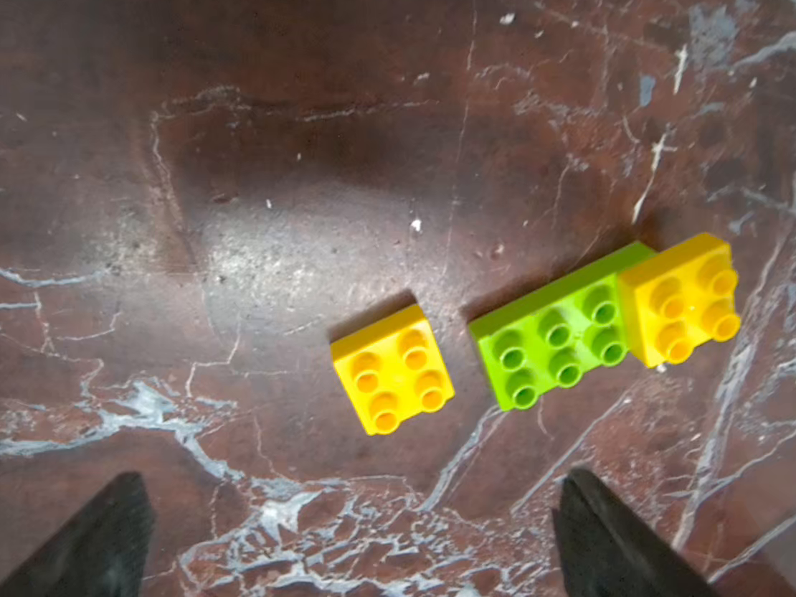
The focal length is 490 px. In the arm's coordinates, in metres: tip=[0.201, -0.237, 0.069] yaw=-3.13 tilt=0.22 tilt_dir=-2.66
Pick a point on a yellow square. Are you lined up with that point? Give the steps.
Yellow square: at (683, 299)
Where the gripper would land: (315, 321)
Gap right in the image ≈ 0.110 m
Gap up in the image ≈ 0.009 m
Image right, in the arm's axes = (cos(yaw), sin(yaw)) = (cos(-3.13), sin(-3.13)) = (-1.000, -0.012)
Image up, in the arm's axes = (-sin(yaw), cos(yaw)) = (0.012, -1.000)
Move = gap right * image right + gap up * image up = 0.110 * (-1.000, -0.012) + 0.009 * (0.012, -1.000) = (-0.110, -0.010) m
Target = tip + move = (0.201, -0.237) + (-0.110, -0.010) = (0.091, -0.247) m
Distance to move = sqrt((-0.110)^2 + (-0.010)^2) = 0.110 m
Lined up (within 0.02 m)? 0.110 >= 0.02, so no
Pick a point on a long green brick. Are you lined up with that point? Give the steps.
Long green brick: at (550, 346)
Where the gripper would land: (315, 321)
Gap right in the image ≈ 0.073 m
Gap up in the image ≈ -0.008 m
Image right, in the arm's axes = (cos(yaw), sin(yaw)) = (cos(-3.13), sin(-3.13)) = (-1.000, -0.012)
Image up, in the arm's axes = (-sin(yaw), cos(yaw)) = (0.012, -1.000)
Move = gap right * image right + gap up * image up = 0.073 * (-1.000, -0.012) + (-0.008) * (0.012, -1.000) = (-0.073, 0.007) m
Target = tip + move = (0.201, -0.237) + (-0.073, 0.007) = (0.128, -0.230) m
Distance to move = sqrt((-0.073)^2 + 0.007^2) = 0.073 m
Lined up (within 0.02 m)? 0.073 >= 0.02, so no
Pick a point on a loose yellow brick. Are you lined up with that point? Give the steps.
Loose yellow brick: at (392, 373)
Where the gripper would land: (315, 321)
Gap right in the image ≈ 0.023 m
Gap up in the image ≈ -0.014 m
Image right, in the arm's axes = (cos(yaw), sin(yaw)) = (cos(-3.13), sin(-3.13)) = (-1.000, -0.012)
Image up, in the arm's axes = (-sin(yaw), cos(yaw)) = (0.012, -1.000)
Move = gap right * image right + gap up * image up = 0.023 * (-1.000, -0.012) + (-0.014) * (0.012, -1.000) = (-0.023, 0.014) m
Target = tip + move = (0.201, -0.237) + (-0.023, 0.014) = (0.178, -0.223) m
Distance to move = sqrt((-0.023)^2 + 0.014^2) = 0.027 m
Lined up (within 0.02 m)? 0.027 >= 0.02, so no
